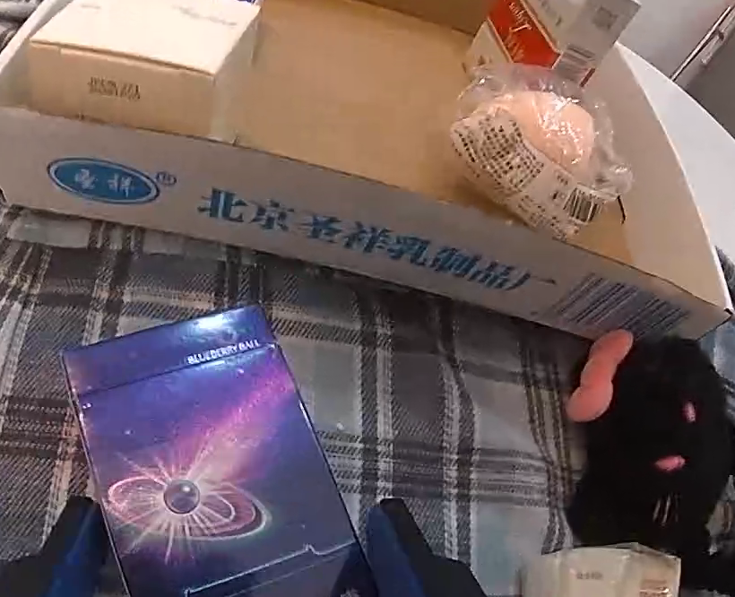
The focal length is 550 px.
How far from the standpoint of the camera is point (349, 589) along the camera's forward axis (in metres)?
0.10

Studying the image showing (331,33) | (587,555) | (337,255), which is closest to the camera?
(587,555)

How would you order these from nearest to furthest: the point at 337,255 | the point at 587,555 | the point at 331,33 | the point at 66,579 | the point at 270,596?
the point at 66,579, the point at 270,596, the point at 587,555, the point at 337,255, the point at 331,33

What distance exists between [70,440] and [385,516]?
3.07 inches

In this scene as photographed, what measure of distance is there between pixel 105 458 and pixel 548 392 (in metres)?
0.14

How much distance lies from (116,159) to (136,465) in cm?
7.5

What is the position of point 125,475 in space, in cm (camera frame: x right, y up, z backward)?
(-4.8, -3.6, -10.0)

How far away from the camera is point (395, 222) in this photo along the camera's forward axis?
0.14 m

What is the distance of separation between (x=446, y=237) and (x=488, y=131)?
52 millimetres

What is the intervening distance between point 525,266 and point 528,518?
7.3 cm

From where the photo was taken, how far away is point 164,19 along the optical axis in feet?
0.41

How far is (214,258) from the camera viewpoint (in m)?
0.16

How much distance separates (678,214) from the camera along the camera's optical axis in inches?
7.67

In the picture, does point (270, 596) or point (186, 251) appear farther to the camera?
point (186, 251)

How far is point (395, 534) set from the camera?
0.325ft

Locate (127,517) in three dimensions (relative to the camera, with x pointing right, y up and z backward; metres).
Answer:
(-0.046, -0.043, -0.095)

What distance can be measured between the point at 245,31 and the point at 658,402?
0.505ft

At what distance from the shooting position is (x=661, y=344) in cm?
16.1

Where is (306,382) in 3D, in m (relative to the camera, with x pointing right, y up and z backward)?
(-0.017, -0.023, -0.149)

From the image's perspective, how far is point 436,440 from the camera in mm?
154

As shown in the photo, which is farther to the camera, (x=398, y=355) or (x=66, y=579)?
(x=398, y=355)

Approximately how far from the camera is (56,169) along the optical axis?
126 millimetres

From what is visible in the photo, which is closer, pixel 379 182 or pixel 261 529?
pixel 261 529
